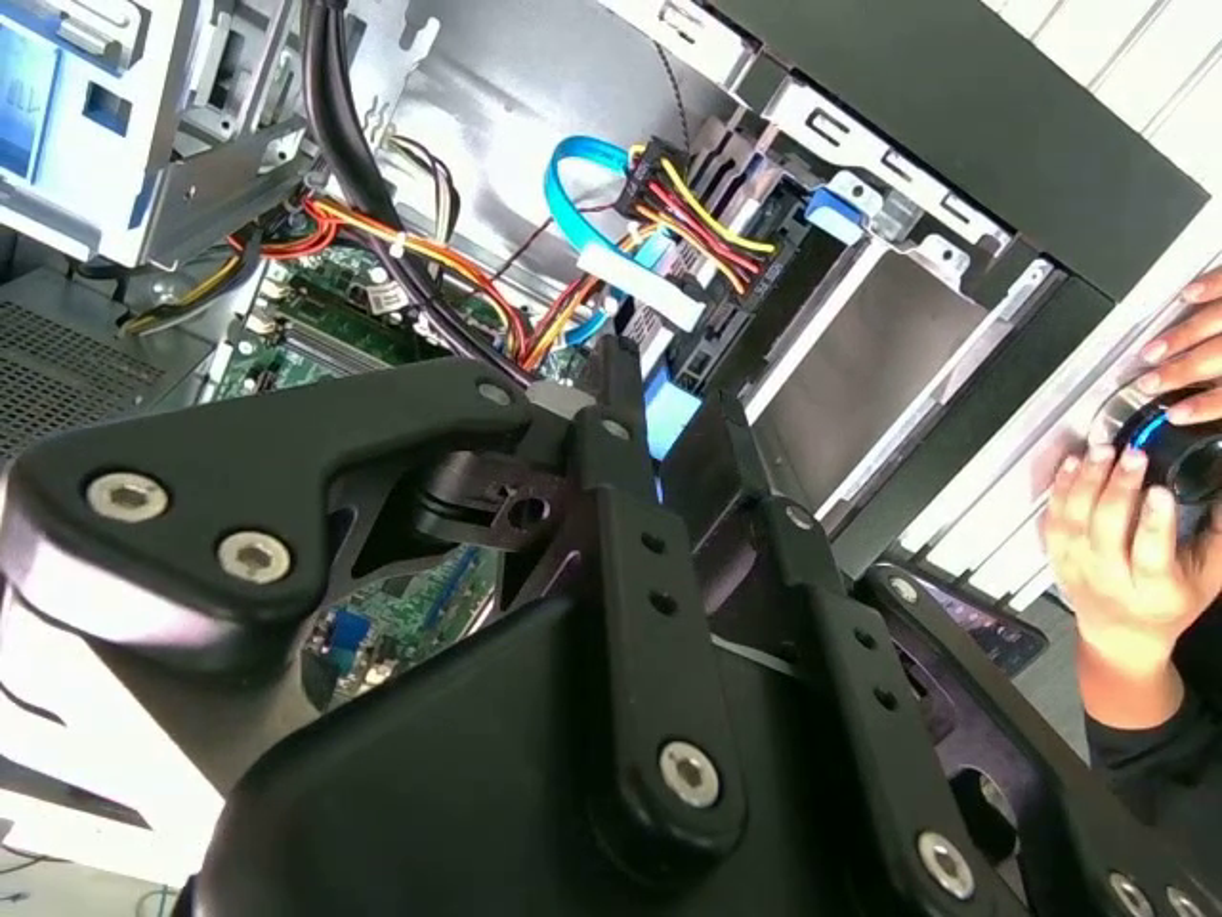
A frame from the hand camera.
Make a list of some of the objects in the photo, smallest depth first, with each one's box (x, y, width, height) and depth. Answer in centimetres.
black power connector: [615, 138, 72, 82]; 21.9 cm
green circuit board: [212, 250, 288, 451]; 35.2 cm

